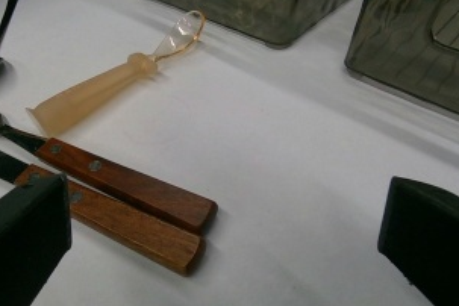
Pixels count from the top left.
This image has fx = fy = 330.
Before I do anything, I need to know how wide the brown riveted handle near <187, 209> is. Close to 1.4 centimeters.
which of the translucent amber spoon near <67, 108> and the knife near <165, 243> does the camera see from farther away The translucent amber spoon sits farther back.
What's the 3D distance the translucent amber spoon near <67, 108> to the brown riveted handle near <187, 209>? It's about 9.6 centimeters.
